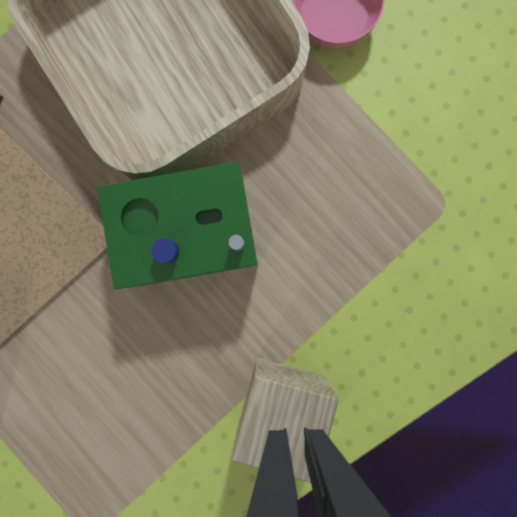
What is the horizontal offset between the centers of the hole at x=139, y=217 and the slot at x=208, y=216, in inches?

1.9 inches

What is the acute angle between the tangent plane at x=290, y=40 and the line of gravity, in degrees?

0 deg

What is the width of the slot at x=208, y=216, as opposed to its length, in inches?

0.4 inches

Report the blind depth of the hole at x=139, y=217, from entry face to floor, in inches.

0.2 inches

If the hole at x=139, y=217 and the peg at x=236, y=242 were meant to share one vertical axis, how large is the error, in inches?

2.8 inches

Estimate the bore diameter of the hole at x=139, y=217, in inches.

1.1 inches

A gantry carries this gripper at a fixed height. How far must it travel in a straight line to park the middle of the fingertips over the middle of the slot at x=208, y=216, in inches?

4.1 inches

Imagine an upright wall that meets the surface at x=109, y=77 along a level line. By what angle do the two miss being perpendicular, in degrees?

0 deg

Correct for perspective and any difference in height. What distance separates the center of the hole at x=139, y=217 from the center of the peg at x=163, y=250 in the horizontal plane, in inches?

1.2 inches

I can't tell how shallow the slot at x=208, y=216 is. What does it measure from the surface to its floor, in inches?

0.4 inches

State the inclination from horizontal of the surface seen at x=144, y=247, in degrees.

0 deg

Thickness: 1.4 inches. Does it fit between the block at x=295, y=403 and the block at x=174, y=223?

yes

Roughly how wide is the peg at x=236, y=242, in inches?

0.4 inches

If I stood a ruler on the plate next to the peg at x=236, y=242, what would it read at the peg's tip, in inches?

0.6 inches

